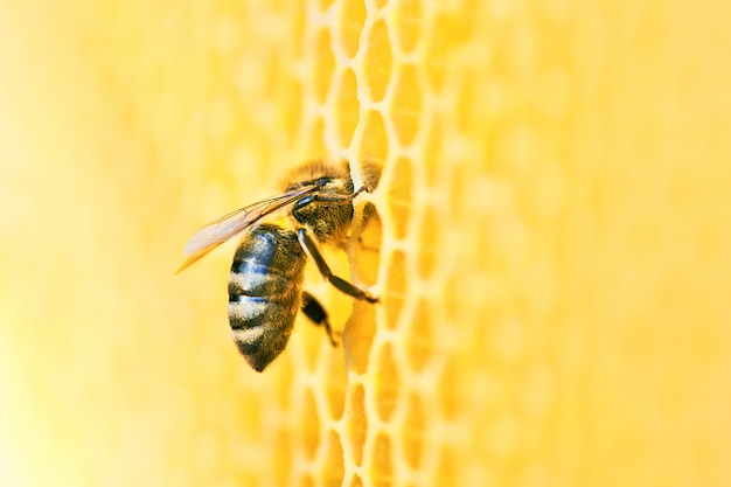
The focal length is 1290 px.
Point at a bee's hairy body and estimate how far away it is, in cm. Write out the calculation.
Location: (282, 257)
Endpoints: (239, 350), (328, 164)
Size in the image = √((328 − 239)² + (350 − 164)²) = 206 px
Actual size ≈ 1.1 cm
Distance from the camera = focal length × actual size ÷ size in the image = 1290 × 1.1 ÷ 206 = 6.9 cm
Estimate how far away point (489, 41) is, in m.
0.097
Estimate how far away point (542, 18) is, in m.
0.097
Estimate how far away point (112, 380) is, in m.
0.089
